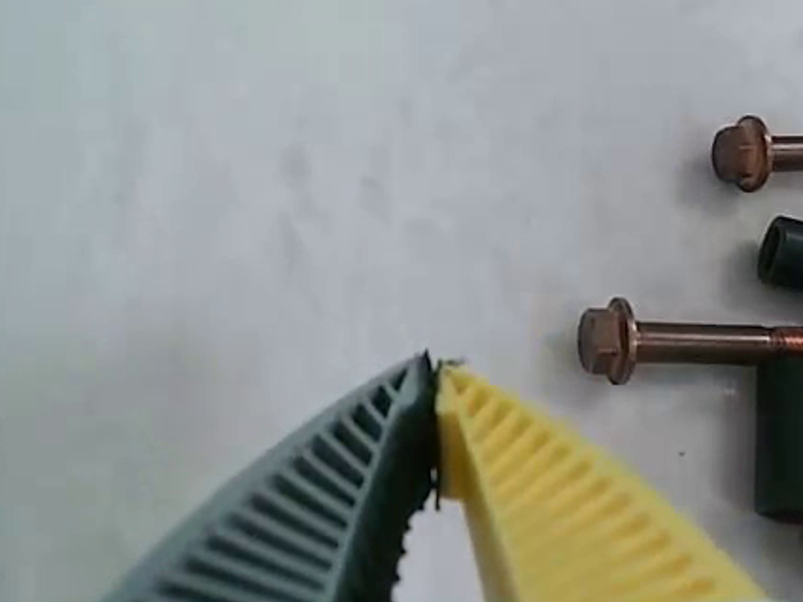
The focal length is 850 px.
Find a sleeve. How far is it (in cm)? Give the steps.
Pixel: (796, 436)
Edges: (798, 359), (798, 523)
Size in the image = 523 - 359 = 164 px
True size ≈ 3.8 cm
Distance from the camera = focal length · true size / size in the image = 850 · 3.8 / 164 = 19.7 cm
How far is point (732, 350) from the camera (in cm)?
21.6
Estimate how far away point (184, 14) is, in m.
0.27
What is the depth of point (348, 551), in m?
0.09
